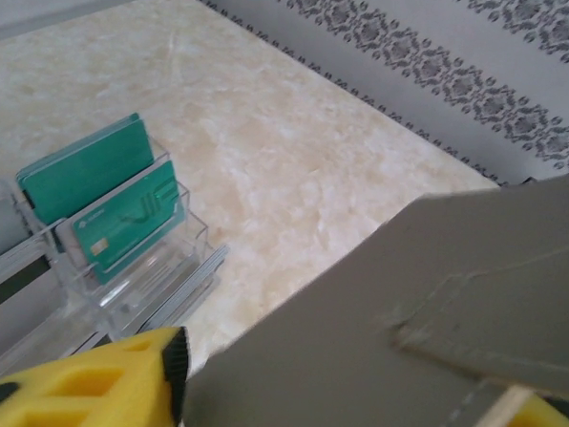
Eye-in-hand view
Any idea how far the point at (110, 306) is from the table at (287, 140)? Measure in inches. Close to 11.7 inches.
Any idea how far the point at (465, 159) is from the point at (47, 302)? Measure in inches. Close to 27.1 inches.
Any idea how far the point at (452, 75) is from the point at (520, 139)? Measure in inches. Close to 6.2 inches.
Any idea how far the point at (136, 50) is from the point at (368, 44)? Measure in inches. Close to 15.1 inches.
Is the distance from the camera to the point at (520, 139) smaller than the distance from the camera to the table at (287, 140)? Nope.
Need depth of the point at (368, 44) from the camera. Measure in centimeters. 64.6 centimeters or so.
